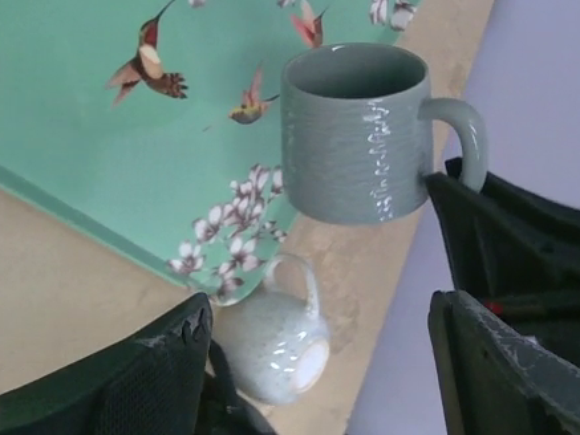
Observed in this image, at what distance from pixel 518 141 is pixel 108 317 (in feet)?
1.941

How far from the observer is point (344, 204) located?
335mm

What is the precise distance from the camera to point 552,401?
0.251ft

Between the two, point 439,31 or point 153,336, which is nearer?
point 153,336

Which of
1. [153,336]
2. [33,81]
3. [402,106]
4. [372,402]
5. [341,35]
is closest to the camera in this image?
[153,336]

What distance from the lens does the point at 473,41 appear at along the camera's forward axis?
748mm

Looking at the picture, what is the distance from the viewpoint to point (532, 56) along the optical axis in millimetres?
773

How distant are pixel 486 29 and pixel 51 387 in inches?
33.72

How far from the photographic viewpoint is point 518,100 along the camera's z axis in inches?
30.57

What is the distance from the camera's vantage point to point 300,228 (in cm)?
57.6

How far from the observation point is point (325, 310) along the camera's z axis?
0.664m

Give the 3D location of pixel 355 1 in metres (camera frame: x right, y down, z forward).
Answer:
(0.062, -0.202, 0.525)

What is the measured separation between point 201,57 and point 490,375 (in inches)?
14.04

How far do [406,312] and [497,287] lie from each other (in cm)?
52.3

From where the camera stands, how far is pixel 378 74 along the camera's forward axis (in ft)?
1.185

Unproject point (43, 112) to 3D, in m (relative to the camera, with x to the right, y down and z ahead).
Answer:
(-0.139, -0.060, 0.343)

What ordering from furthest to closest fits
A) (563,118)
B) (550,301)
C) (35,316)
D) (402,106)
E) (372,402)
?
(372,402) → (563,118) → (35,316) → (402,106) → (550,301)

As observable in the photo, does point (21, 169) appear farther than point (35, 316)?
No

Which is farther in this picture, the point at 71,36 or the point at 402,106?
the point at 71,36

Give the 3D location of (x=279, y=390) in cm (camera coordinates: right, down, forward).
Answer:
(-0.7, 14.5, 48.5)

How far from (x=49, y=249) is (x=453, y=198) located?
252mm

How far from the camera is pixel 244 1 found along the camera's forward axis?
1.399 feet

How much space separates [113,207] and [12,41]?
0.399 ft
